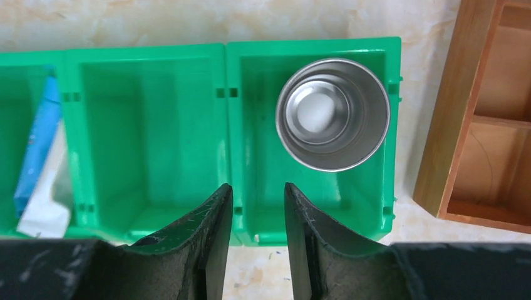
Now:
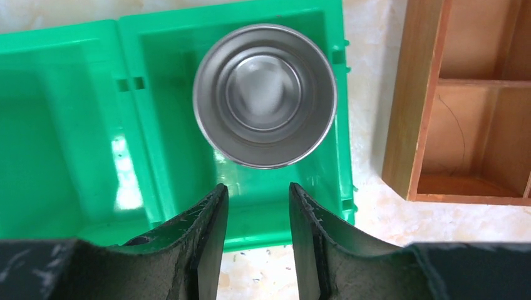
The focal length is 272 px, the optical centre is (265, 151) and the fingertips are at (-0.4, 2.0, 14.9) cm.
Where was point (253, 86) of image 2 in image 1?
[309, 107]
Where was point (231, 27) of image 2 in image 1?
[311, 58]
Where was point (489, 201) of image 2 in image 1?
[514, 228]
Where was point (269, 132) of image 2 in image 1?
[319, 146]
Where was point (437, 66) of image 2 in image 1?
[473, 104]
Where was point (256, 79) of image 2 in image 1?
[312, 101]
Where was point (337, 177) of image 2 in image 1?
[381, 188]
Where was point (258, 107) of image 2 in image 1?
[311, 125]
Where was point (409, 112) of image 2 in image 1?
[444, 142]
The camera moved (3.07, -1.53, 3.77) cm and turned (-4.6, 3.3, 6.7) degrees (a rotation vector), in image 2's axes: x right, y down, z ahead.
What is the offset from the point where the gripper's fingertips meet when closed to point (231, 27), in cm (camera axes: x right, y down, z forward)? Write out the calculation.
In image 1: (311, 58)
Lens distortion: small
Corrected for the turn = (311, 58) rotated by (4.6, -3.3, -6.7) degrees = (284, 30)
Disparity in x = 284 − 231 = 53 px
Pixels from centre = 284 − 265 = 19 px
Depth = (focal length × move right − pixels from centre × move ahead) / disparity = (272 × 3.07 − 19 × 3.77) / 53 = (835.04 − 71.63) / 53 = 763.41 / 53 = 14.4 cm
Right of the camera = (x − centre x) × depth / focal length = (231 − 265) × 14.4 / 272 = -1.8 cm
Down from the camera = (y − centre y) × depth / focal length = (27 − 151) × 14.4 / 272 = -6.6 cm
Offset = (right, down, depth) − fingertips = (-1.8, -6.6, 14.4) − (-0.4, 2.0, 14.9) = (-1.4, -8.6, -0.5) cm
Would the fingertips close on that exact spot? no
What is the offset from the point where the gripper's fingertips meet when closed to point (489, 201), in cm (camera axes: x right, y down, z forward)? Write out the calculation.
In image 1: (514, 228)
Lens distortion: small
Corrected for the turn = (514, 228) rotated by (4.6, -3.3, -6.7) degrees = (489, 175)
Disparity in y = 175 − 201 = -26 px
Pixels from centre = 175 − 151 = 24 px
Depth = (focal length × move down − pixels from centre × move ahead) / disparity = (272 × (-1.53) − 24 × 3.77) / (-26) = (-416.16 − 90.48) / (-26) = -506.64 / (-26) = 19.5 cm
Right of the camera ≈ 16.4 cm
Down from the camera ≈ 3.6 cm
Offset = (right, down, depth) − fingertips = (16.4, 3.6, 19.5) − (-0.4, 2.0, 14.9) = (16.8, 1.6, 4.6) cm
Would the fingertips close on that exact spot? no
